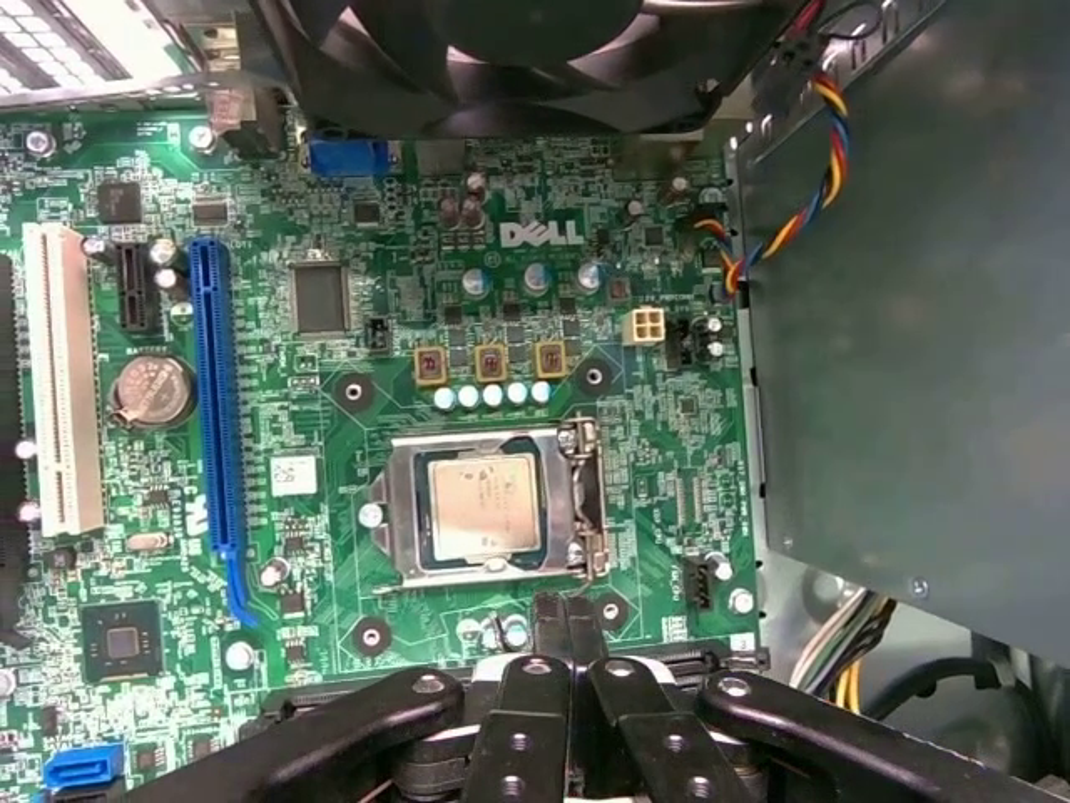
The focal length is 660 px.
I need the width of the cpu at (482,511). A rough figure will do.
Looks like 3cm.
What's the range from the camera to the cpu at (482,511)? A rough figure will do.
Roughly 20cm from the viewpoint.
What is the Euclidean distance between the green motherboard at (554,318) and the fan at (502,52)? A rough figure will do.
About 10cm, straight-line.
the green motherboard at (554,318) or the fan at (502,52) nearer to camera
The fan is closer.
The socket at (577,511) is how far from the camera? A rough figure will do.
It's roughly 21cm from the lens.
